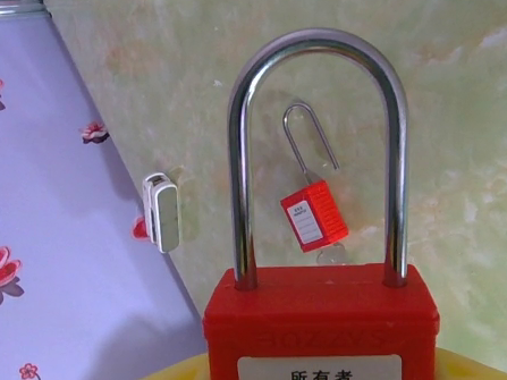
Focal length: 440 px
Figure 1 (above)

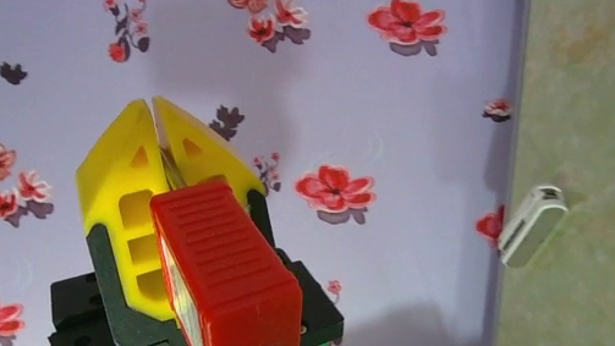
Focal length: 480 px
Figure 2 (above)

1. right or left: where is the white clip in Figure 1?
Left.
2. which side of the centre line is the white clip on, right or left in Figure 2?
Right.
